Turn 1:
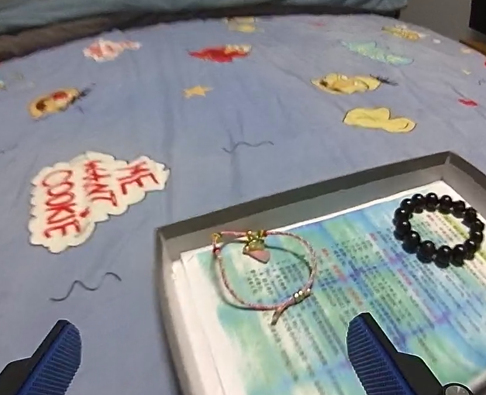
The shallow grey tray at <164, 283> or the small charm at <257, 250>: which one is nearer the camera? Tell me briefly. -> The shallow grey tray, it seems.
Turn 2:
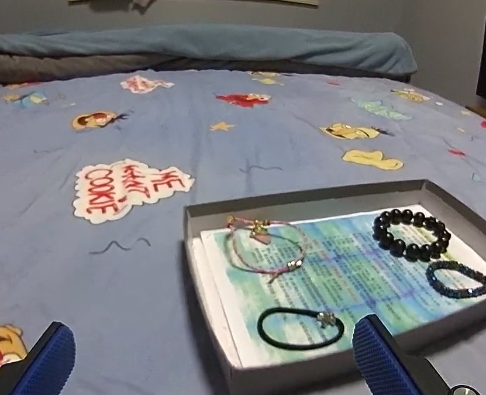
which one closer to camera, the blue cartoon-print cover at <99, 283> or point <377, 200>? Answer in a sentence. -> The blue cartoon-print cover at <99, 283> sits closer.
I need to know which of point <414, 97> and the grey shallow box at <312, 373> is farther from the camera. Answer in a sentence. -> I think point <414, 97>.
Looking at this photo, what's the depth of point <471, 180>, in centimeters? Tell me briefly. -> Estimated at 50.1cm.
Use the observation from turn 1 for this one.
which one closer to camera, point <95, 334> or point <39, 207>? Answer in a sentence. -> Point <95, 334> is the nearer one.
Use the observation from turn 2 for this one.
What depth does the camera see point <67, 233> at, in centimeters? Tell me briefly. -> Around 33.2cm.
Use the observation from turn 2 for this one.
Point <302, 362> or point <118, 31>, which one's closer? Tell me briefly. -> Going with point <302, 362>.
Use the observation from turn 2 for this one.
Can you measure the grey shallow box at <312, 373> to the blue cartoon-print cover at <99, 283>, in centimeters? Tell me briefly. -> Approximately 18.7cm.
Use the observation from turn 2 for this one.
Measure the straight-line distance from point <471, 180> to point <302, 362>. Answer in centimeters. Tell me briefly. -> Close to 48.2cm.
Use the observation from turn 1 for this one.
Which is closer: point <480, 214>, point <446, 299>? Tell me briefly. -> Point <446, 299>, by the look of it.
